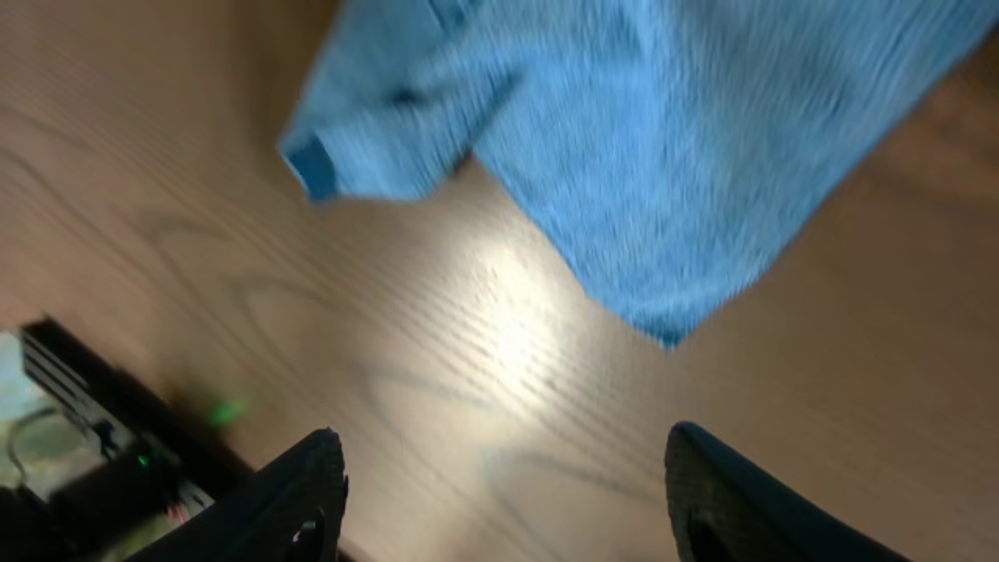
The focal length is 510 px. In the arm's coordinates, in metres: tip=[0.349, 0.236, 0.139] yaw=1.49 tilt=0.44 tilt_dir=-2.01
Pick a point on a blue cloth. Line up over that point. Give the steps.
Blue cloth: pixel (667, 119)
Spot straight below the gripper: (628, 279)
Gap right in the picture ≈ 0.011 m
Gap up in the picture ≈ 0.066 m
Picture right, in the arm's axes = (cos(yaw), sin(yaw)) = (cos(1.49), sin(1.49)) = (0.081, 0.997)
Picture up, in the arm's axes = (-sin(yaw), cos(yaw)) = (-0.997, 0.081)
Move = gap right × picture right + gap up × picture up = 0.011 × (0.081, 0.997) + 0.066 × (-0.997, 0.081) = (-0.065, 0.016) m
Goal = tip + move = (0.349, 0.236) + (-0.065, 0.016) = (0.284, 0.252) m
Distance to move = √((-0.065)² + 0.016²) = 0.067 m
Already lined up (within 0.02 m)? 0.067 ≥ 0.02, so no
